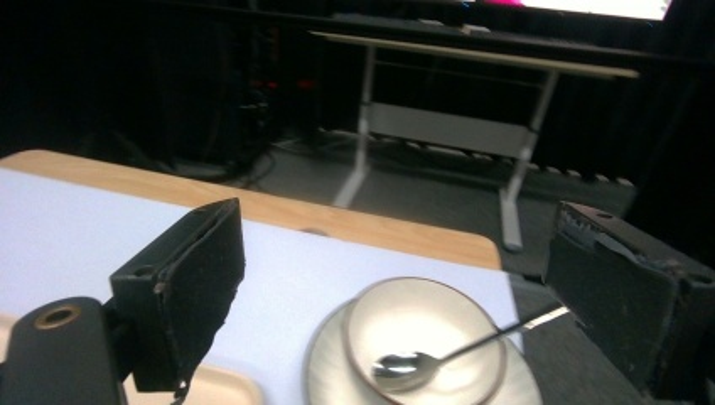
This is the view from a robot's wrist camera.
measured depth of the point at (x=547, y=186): 2.01 m.
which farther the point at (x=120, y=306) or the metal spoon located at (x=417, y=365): The metal spoon located at (x=417, y=365).
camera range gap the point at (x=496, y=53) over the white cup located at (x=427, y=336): 0.69 m.
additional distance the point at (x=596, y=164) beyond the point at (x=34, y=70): 0.80 m.
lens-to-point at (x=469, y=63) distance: 1.72 m.
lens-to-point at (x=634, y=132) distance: 1.87 m.
